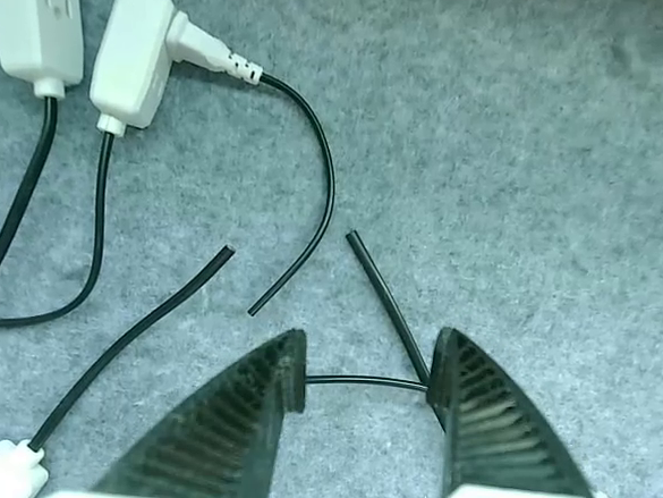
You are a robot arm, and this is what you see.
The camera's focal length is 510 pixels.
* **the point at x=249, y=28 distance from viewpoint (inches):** 8.9
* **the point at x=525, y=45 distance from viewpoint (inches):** 8.9
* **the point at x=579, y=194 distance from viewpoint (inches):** 9.1
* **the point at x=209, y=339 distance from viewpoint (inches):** 9.2
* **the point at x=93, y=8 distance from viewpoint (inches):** 8.9
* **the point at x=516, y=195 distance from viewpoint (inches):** 9.1
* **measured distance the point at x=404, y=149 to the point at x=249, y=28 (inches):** 3.4
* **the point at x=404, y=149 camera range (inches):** 9.0
